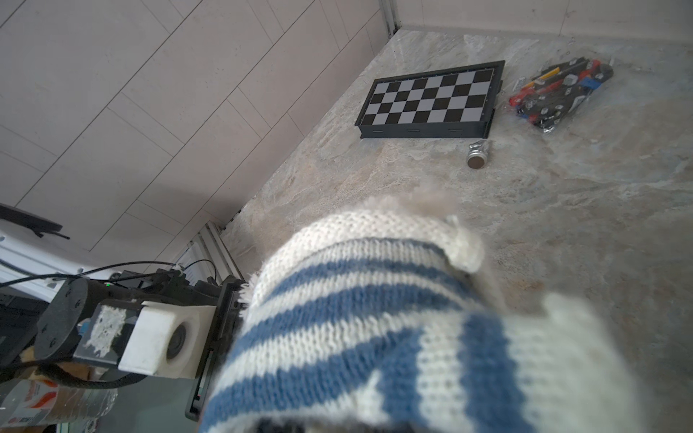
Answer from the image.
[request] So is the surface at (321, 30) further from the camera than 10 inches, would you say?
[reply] Yes.
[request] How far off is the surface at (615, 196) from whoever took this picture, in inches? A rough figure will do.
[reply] 12 inches.
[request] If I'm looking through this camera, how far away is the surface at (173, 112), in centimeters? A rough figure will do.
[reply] 52 centimeters.
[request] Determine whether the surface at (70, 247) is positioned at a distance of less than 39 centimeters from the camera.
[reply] No.
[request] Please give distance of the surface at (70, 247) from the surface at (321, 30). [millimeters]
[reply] 744 millimeters.
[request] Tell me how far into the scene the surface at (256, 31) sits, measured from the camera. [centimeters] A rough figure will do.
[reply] 54 centimeters.
